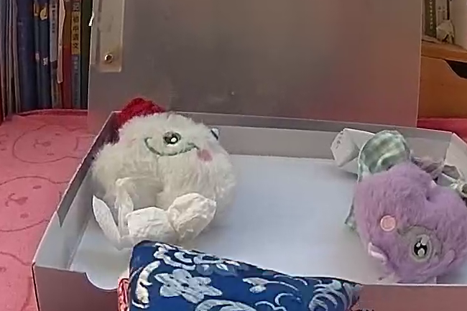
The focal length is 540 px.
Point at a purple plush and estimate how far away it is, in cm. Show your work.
Pixel: (418, 226)
Edge pixels: (386, 170), (445, 274)
Size in the image = √((445 − 386)² + (274 − 170)²) = 120 px
Actual size ≈ 7.3 cm
Distance = focal length × actual size / size in the image = 540 × 7.3 / 120 = 32.9 cm
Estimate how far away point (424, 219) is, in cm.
30.2
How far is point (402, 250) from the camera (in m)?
0.30
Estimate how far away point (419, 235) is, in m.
0.30
